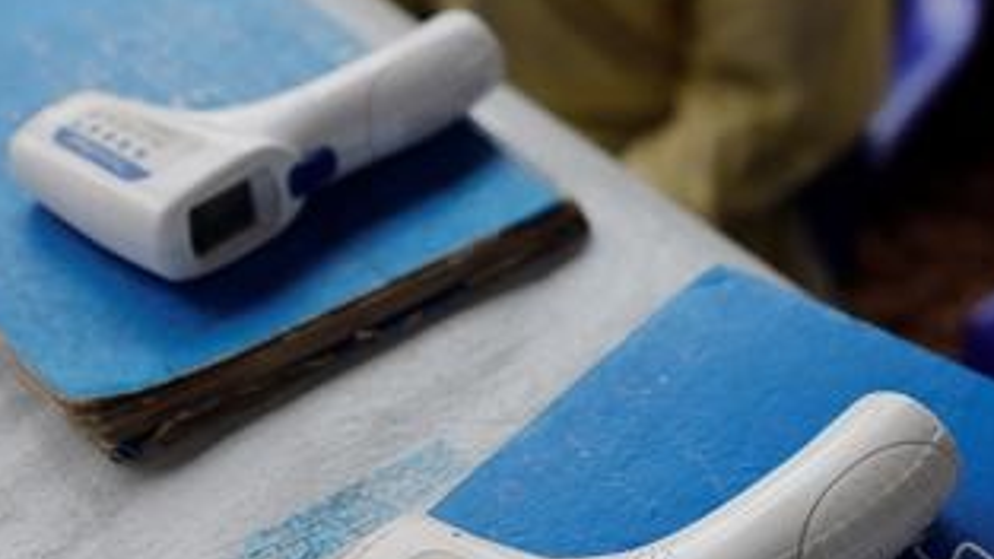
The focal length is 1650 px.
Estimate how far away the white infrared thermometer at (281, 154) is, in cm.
69.4
